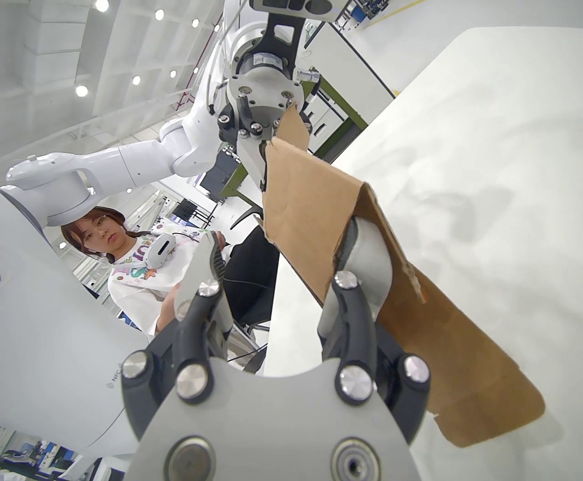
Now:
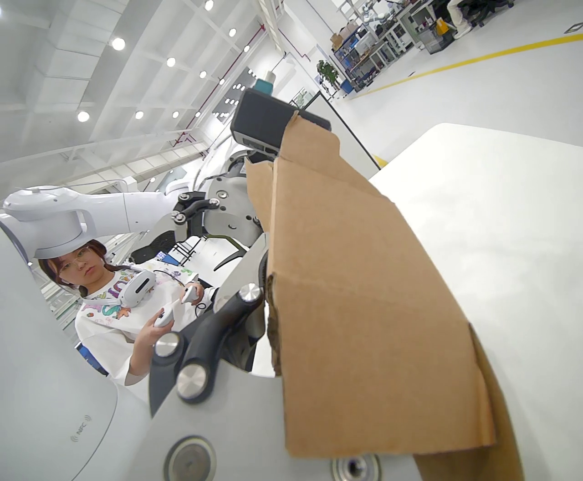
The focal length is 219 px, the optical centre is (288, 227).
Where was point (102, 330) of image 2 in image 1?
[133, 291]
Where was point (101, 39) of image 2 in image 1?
[84, 3]
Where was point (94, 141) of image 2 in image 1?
[98, 116]
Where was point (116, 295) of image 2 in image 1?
[141, 258]
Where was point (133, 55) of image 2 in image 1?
[119, 14]
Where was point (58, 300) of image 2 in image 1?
[97, 273]
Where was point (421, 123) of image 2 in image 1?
[446, 45]
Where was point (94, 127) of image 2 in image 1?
[94, 100]
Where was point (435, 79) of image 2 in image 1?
out of view
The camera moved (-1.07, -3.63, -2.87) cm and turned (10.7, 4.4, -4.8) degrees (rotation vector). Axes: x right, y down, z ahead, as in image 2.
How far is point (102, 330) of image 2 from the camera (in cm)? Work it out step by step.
Same point in image 1: (133, 291)
Lens distortion: too large to triangulate
Estimated depth ≈ 72.0 cm
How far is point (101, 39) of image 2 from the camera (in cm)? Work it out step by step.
Same point in image 1: (84, 3)
Lens distortion: too large to triangulate
Estimated depth ≈ 336.0 cm
